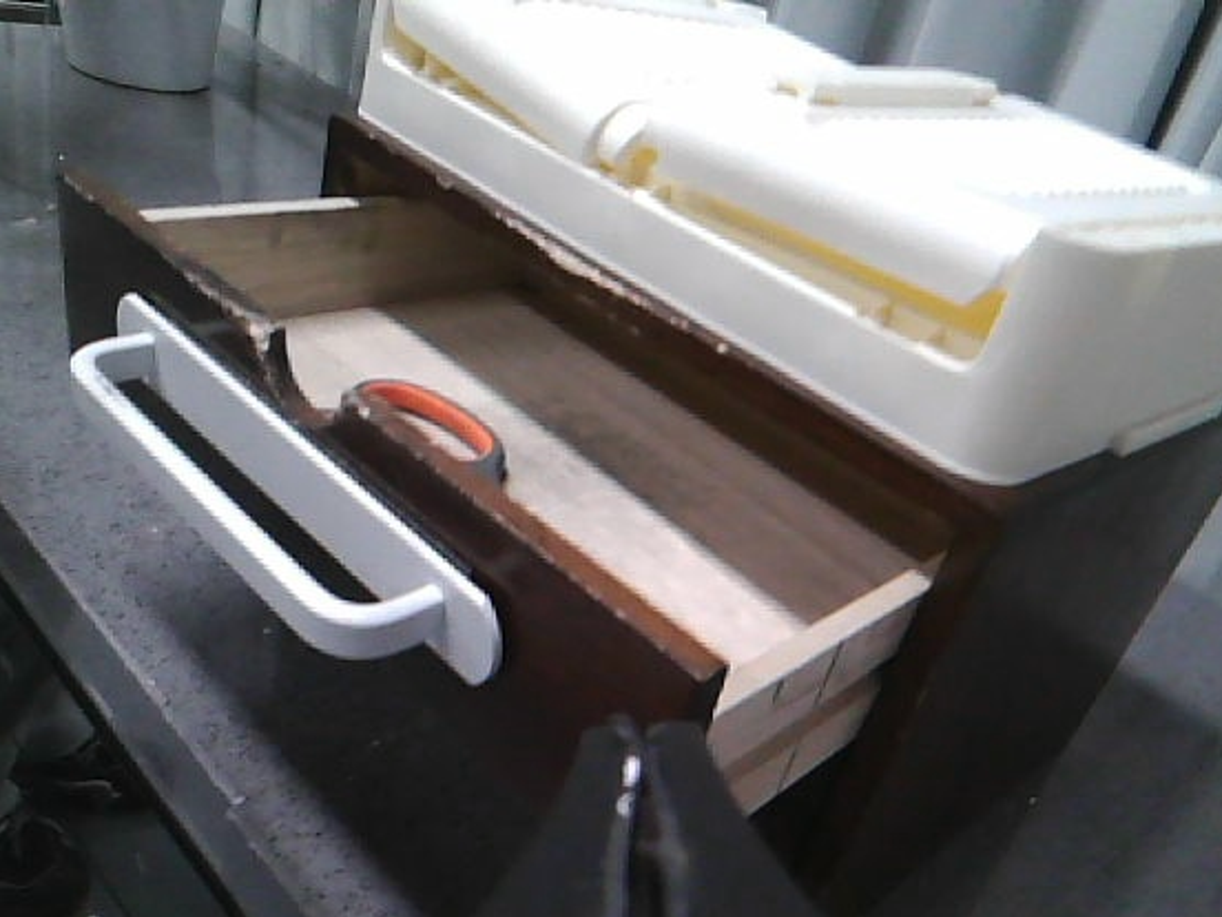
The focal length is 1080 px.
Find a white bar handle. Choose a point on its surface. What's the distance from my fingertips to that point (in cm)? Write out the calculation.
Where the fingertips would meet: at (650, 803), depth ≈ 11.7 cm
White bar handle: at (430, 603), depth ≈ 27.6 cm
Ahead = object depth − fingertip depth = 27.6 − 11.7 = 15.9 cm
Right of the fingertips ≈ -5.5 cm
Down from the fingertips ≈ -0.8 cm
Straight-line distance = √(ahead² + right² + down²) = √(15.9² + (-5.5)² + (-0.8)²) = 16.8 cm
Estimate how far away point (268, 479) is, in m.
0.33
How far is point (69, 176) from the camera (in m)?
0.38
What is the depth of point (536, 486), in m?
0.41
